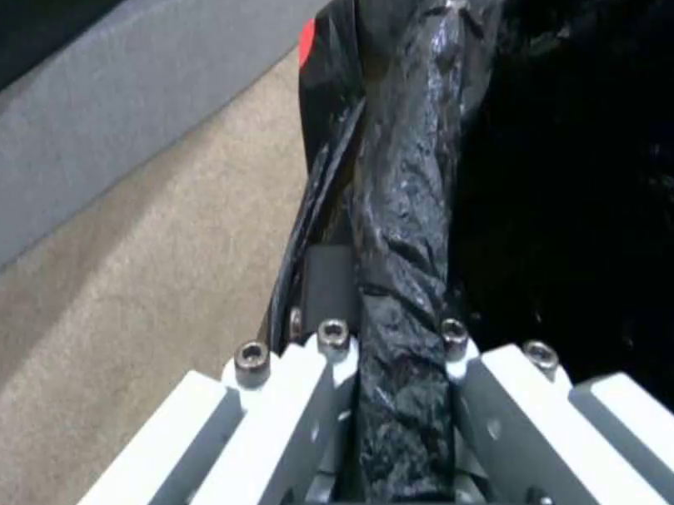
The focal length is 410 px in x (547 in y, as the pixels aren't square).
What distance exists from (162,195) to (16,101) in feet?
0.668

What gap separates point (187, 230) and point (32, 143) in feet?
0.620

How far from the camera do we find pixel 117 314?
0.476 meters

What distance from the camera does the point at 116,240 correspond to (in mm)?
516

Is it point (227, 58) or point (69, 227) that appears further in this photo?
point (227, 58)

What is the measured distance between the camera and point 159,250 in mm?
525

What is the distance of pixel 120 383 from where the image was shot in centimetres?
44.5

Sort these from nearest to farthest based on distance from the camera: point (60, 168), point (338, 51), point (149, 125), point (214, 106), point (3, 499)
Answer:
1. point (338, 51)
2. point (3, 499)
3. point (60, 168)
4. point (149, 125)
5. point (214, 106)

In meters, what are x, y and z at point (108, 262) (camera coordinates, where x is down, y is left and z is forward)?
(0.009, 0.287, 0.502)

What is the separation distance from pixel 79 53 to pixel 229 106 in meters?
0.278

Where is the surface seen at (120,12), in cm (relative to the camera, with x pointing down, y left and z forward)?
(-19.4, 23.3, 42.3)

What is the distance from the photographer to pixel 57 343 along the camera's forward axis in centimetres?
44.8

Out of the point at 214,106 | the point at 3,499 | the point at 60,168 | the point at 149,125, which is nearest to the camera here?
the point at 3,499

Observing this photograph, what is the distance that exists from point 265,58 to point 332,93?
1.908ft

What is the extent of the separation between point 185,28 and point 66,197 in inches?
8.47

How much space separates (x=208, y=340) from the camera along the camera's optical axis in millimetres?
489

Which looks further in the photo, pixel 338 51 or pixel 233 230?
pixel 233 230

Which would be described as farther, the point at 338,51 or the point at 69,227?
the point at 69,227

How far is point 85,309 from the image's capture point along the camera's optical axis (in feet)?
1.544

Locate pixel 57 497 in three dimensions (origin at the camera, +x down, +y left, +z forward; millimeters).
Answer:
(179, 271, 389)

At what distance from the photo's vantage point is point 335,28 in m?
0.157

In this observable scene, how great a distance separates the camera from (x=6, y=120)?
1.226 ft

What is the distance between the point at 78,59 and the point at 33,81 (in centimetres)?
4.6
